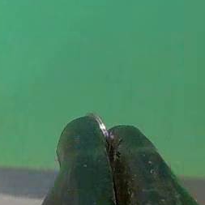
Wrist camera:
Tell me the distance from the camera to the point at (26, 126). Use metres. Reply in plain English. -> From the look of it, the point at (26, 126) is 0.295 m from the camera.
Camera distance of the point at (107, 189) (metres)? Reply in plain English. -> The image puts the point at (107, 189) at a depth of 0.065 m.
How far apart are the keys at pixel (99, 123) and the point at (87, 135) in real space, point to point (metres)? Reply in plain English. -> The real-world distance between the keys at pixel (99, 123) and the point at (87, 135) is approximately 0.011 m.
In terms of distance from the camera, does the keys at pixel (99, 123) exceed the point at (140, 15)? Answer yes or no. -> No
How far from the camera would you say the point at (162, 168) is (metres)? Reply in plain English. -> In this image, the depth of the point at (162, 168) is roughly 0.070 m.
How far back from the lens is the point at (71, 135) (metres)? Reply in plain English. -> From the viewpoint of this photo, the point at (71, 135) is 0.083 m away.
